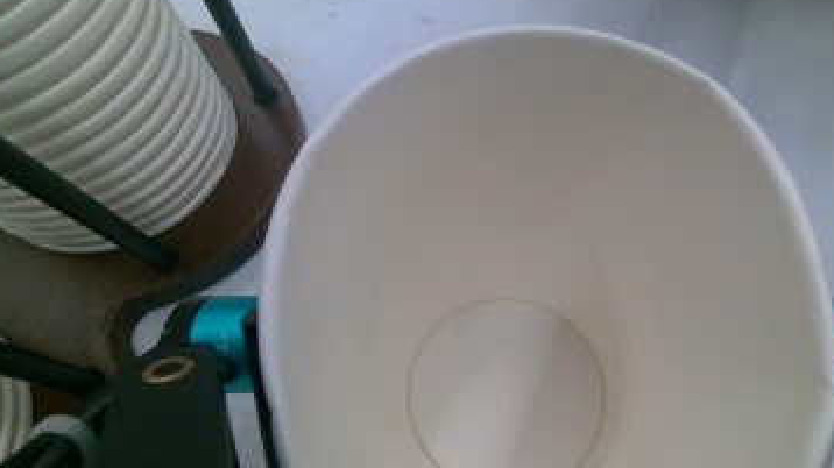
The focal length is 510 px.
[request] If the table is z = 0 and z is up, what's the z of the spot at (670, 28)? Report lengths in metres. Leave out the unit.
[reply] 0.000
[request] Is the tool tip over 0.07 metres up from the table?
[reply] no
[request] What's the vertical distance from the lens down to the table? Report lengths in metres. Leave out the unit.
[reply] 0.139
